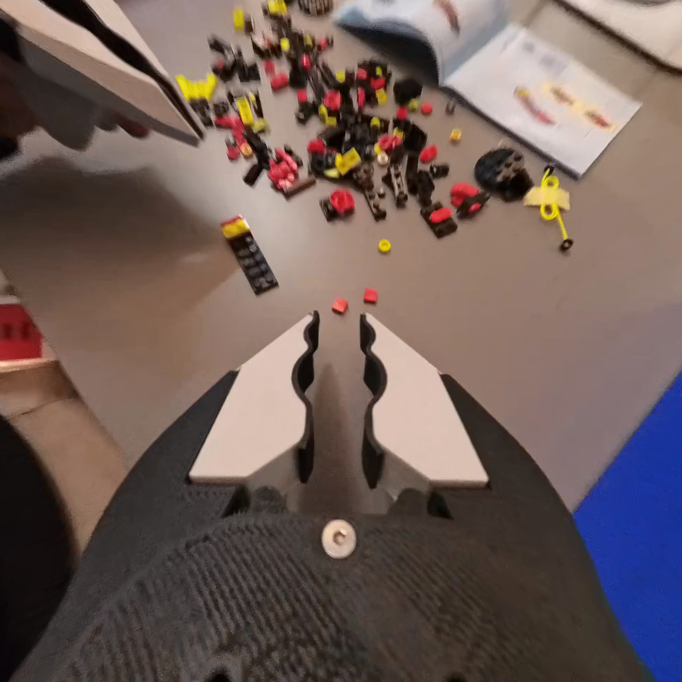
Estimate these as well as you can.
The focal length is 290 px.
how far is it the black studded plate at (x=251, y=258) to the surface at (x=214, y=389) Answer: 12.3 centimeters.
how far is it the surface at (x=298, y=25) to the surface at (x=324, y=469) Answer: 36.3 centimeters.
how far is it the surface at (x=532, y=380) to the surface at (x=83, y=252) Answer: 29.5 centimeters.
how far is it the surface at (x=88, y=19) to the surface at (x=623, y=498) Answer: 33.4 centimeters.
For this photo, is the black studded plate at (x=251, y=258) or the surface at (x=214, y=389) closer to the camera? Answer: The surface at (x=214, y=389).
